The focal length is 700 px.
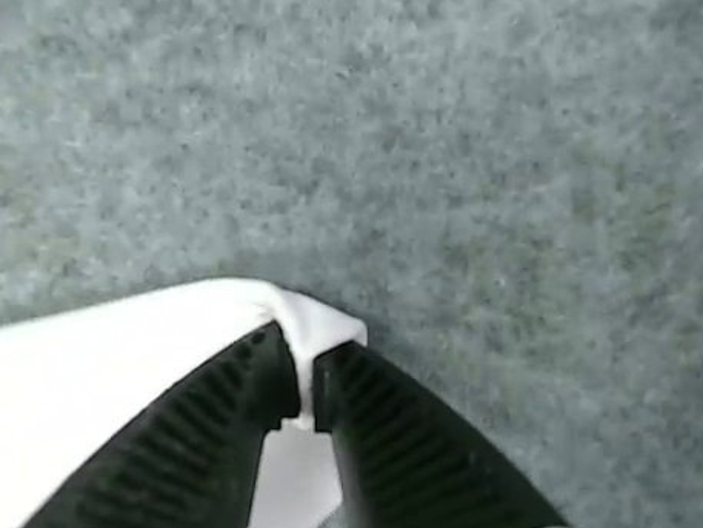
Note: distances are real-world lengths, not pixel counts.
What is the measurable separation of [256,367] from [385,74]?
0.052 m

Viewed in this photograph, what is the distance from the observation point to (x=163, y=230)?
0.395ft

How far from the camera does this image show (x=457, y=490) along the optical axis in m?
0.091

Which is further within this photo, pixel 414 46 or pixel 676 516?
pixel 676 516

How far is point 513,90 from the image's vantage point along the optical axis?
11.1 centimetres

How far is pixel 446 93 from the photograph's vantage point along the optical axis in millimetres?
112

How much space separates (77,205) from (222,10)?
41mm

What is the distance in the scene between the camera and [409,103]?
11.2 centimetres

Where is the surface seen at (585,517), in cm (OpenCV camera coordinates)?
(4.4, 4.7, 13.2)

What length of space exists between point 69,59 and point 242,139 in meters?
0.031

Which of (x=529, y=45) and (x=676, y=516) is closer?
(x=529, y=45)

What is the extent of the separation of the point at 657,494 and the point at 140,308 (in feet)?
0.327

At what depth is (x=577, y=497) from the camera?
131 millimetres

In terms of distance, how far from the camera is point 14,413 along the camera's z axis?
0.127m

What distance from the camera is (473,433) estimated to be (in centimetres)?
10.1

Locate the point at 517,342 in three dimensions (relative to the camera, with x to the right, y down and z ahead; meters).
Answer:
(0.029, 0.014, 0.123)

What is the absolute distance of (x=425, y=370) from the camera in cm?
12.6

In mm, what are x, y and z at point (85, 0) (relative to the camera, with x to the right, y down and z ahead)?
(-43, -42, 111)

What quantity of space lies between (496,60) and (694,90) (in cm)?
3.1
